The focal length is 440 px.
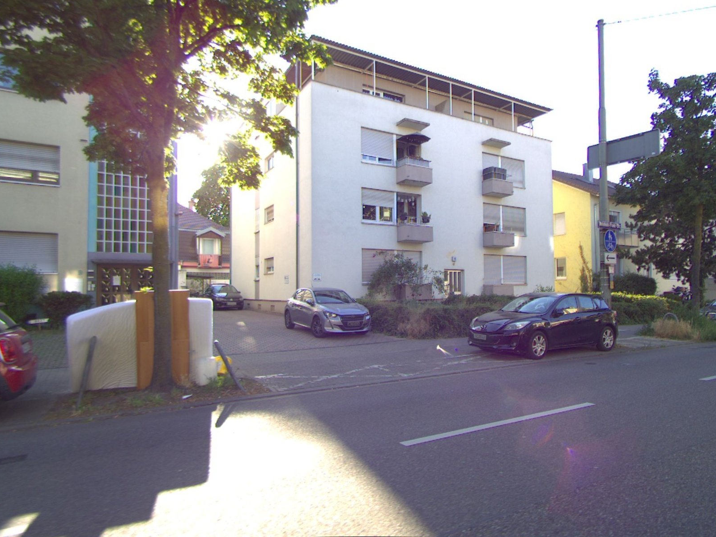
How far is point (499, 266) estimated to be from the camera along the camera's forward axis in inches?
1006

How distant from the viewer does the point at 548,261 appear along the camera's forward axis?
90.5 ft

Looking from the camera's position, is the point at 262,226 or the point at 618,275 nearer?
the point at 262,226

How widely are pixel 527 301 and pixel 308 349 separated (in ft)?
18.4

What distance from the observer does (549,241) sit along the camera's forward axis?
27680 millimetres

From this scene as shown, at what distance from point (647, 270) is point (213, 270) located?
35180 mm

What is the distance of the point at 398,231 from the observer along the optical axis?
70.4 feet

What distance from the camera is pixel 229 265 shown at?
107 ft

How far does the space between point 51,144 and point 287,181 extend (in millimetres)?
9770

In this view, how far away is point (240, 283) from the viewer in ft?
97.4

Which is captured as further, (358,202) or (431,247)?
(431,247)

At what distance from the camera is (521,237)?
2638cm

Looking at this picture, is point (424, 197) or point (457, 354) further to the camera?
point (424, 197)

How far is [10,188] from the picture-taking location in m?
14.1

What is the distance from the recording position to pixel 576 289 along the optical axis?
83.9 feet

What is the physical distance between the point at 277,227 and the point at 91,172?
9.50 m

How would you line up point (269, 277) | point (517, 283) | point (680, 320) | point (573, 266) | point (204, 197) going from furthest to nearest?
point (204, 197) → point (573, 266) → point (517, 283) → point (269, 277) → point (680, 320)

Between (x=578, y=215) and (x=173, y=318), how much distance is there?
2996 centimetres

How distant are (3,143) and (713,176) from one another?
22054 millimetres

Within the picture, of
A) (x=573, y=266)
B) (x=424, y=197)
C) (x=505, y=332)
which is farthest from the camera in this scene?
(x=573, y=266)

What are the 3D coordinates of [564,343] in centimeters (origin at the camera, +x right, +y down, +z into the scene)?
(493, 171, 1036)

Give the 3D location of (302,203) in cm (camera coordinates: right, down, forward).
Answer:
(-251, -287, 2027)

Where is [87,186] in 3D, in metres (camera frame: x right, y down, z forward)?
(-9.06, -2.64, 15.07)
